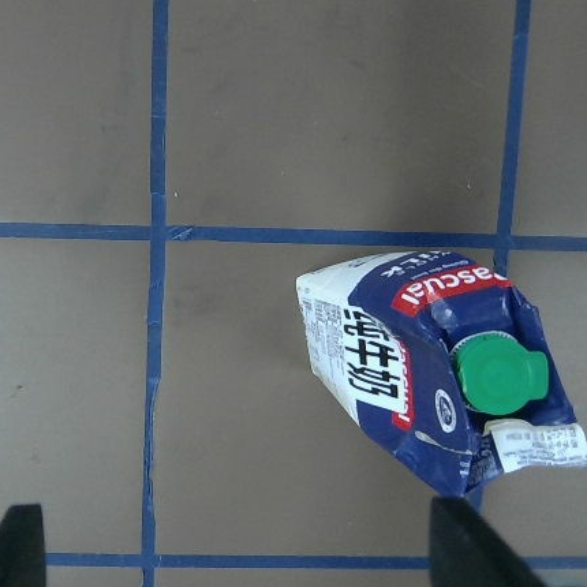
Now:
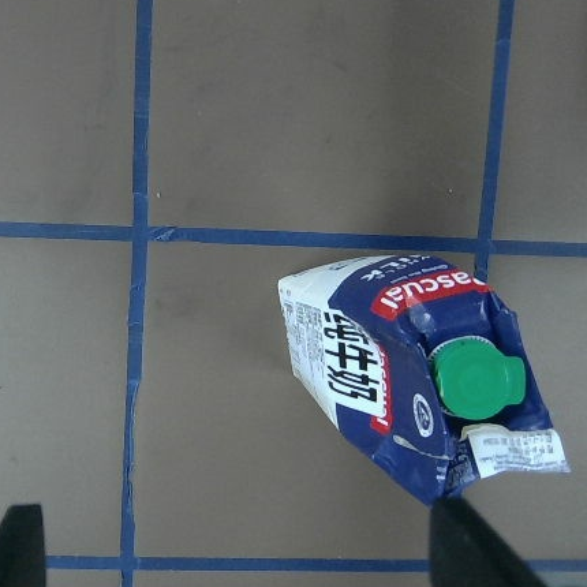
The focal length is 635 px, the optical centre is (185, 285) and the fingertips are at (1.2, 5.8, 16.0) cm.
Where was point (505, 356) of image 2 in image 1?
[528, 351]
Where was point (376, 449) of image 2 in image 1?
[397, 445]
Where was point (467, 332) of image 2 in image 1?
[489, 327]
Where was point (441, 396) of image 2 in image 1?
[464, 392]
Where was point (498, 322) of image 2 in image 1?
[520, 317]
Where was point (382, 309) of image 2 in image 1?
[403, 305]
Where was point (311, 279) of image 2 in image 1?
[330, 276]
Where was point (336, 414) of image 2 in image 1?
[357, 410]
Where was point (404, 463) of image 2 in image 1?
[427, 459]
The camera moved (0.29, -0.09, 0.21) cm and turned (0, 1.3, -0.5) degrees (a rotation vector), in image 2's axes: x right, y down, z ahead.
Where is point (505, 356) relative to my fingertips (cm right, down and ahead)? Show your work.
Same point in image 1: (528, 351)
Lens distortion: small
Corrected for the turn = (528, 351) rotated by (0, -1.3, 0.5) degrees = (509, 353)
Parallax in x = 509 - 505 = 4 px, too small to triangulate
Depth by eye ≈ 25.1 cm
Right of the camera = (x - centre x) × depth / focal length = (505 - 185) × 25.1 / 635 = 12.6 cm
Down from the camera = (y - centre y) × depth / focal length = (356 - 285) × 25.1 / 635 = 2.8 cm
From the fingertips = (right, down, depth) - fingertips = (12.6, 2.8, 25.1) - (1.2, 5.8, 16.0) = (11.4, -3.0, 9.1) cm
Between the fingers? no
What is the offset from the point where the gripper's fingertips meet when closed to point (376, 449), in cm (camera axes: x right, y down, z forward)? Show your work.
Same point in image 1: (397, 445)
Lens distortion: small
Corrected for the turn = (397, 445) rotated by (0, -1.3, 0.5) degrees = (380, 446)
Parallax in x = 380 - 376 = 4 px, too small to triangulate
Depth by eye ≈ 29.5 cm
Right of the camera = (x - centre x) × depth / focal length = (376 - 185) × 29.5 / 635 = 8.9 cm
Down from the camera = (y - centre y) × depth / focal length = (449 - 285) × 29.5 / 635 = 7.6 cm
From the fingertips = (right, down, depth) - fingertips = (8.9, 7.6, 29.5) - (1.2, 5.8, 16.0) = (7.7, 1.8, 13.5) cm
Between the fingers? no
